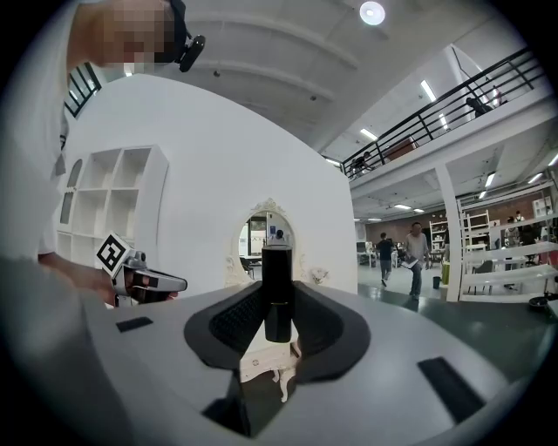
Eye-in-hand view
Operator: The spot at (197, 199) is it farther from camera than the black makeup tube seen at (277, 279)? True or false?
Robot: True
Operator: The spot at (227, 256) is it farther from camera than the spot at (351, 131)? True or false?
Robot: False
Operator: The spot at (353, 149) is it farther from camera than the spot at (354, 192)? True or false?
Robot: True
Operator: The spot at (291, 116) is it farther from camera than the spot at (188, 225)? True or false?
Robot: True
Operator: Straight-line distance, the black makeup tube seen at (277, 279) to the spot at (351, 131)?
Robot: 5.61 m
